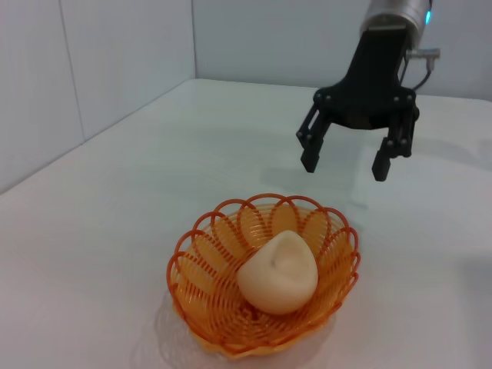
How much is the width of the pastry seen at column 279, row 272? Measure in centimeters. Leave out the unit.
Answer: 6.2
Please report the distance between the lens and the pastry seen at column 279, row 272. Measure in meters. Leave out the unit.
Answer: 0.344
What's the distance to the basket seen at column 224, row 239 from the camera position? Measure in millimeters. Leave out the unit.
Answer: 403
